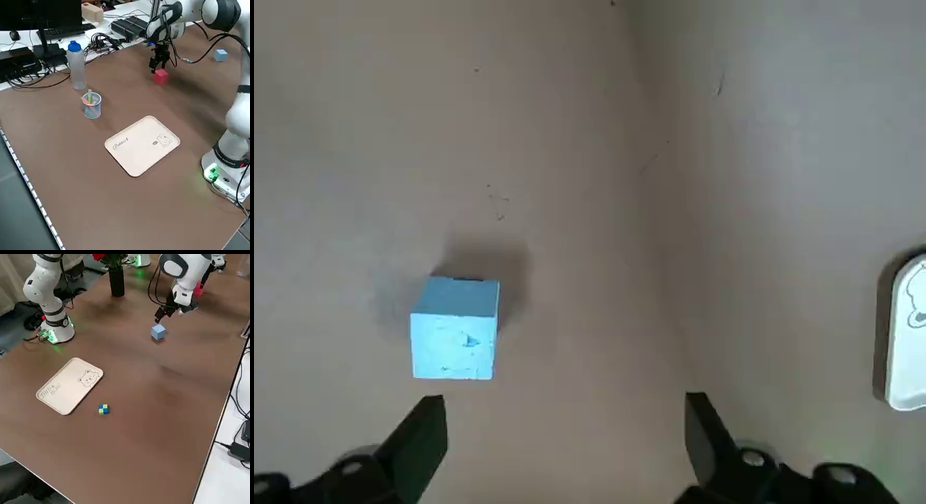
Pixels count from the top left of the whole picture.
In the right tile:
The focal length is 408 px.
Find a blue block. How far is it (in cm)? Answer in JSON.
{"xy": [457, 328], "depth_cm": 30.9}
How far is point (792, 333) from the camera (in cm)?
42.5
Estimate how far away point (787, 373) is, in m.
0.449
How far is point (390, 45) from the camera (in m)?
0.270
